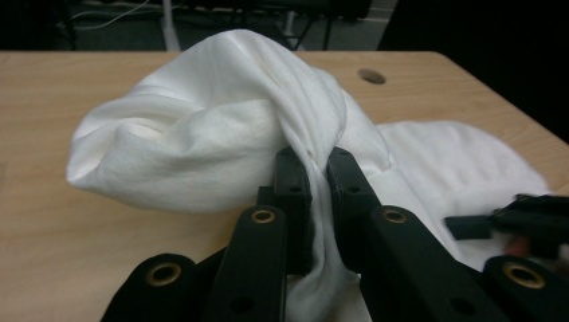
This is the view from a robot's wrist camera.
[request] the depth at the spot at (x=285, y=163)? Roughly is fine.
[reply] 10 cm
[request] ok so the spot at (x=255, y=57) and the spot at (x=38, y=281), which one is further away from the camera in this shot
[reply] the spot at (x=38, y=281)
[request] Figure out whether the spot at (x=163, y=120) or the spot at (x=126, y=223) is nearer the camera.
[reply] the spot at (x=163, y=120)
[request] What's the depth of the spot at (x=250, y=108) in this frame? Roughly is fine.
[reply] 10 cm
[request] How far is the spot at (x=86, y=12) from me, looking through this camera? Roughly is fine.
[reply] 173 cm
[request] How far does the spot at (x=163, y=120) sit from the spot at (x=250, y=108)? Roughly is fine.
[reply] 4 cm
